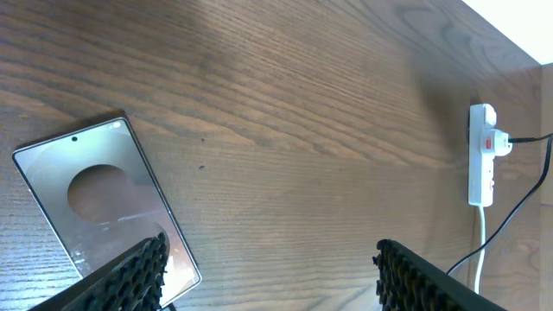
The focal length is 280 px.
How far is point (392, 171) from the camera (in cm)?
43.7
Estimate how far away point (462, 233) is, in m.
0.561
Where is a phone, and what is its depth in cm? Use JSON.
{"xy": [85, 169], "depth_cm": 21.2}
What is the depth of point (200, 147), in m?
0.272
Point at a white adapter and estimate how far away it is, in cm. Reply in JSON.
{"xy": [490, 145], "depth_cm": 53.7}
